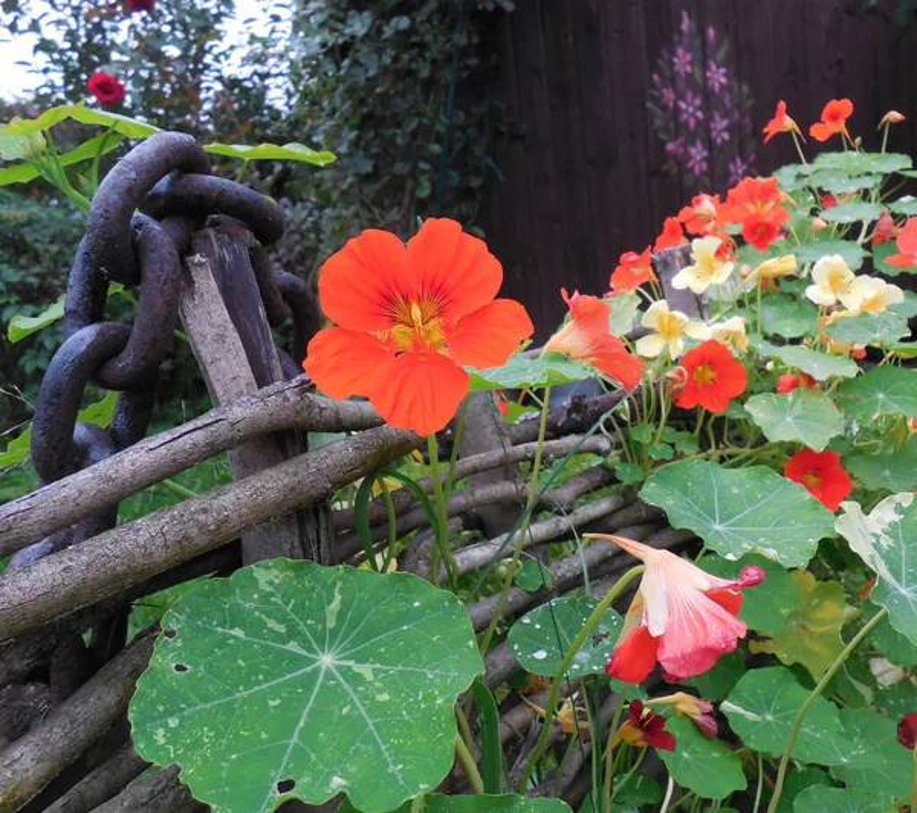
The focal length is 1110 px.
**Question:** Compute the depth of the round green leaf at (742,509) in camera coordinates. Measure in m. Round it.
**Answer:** It's 0.40 m away.

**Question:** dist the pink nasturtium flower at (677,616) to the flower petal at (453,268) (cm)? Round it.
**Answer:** About 10 cm.

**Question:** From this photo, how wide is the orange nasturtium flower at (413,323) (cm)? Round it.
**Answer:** 5 cm wide.

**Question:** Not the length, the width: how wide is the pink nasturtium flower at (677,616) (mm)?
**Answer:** Looks like 43 mm.

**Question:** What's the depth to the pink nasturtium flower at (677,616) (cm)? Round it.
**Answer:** Somewhere near 27 cm.

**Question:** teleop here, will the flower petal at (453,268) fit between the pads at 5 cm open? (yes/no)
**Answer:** yes

